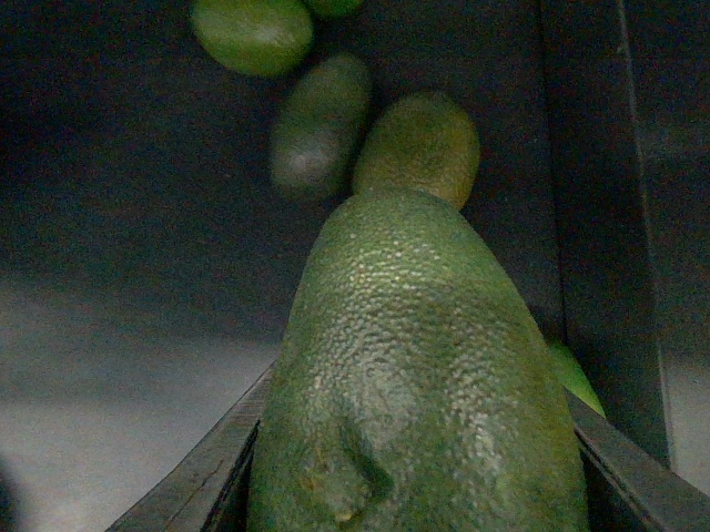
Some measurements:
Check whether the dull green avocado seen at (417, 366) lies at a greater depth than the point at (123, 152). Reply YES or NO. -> NO
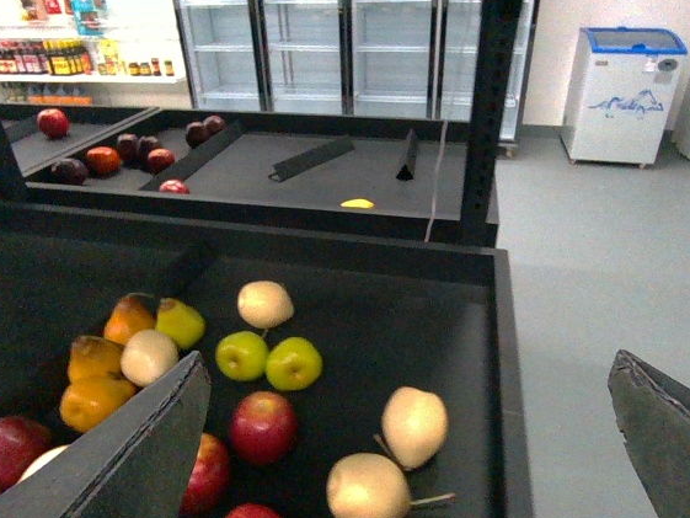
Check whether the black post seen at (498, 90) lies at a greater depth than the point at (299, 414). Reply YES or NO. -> YES
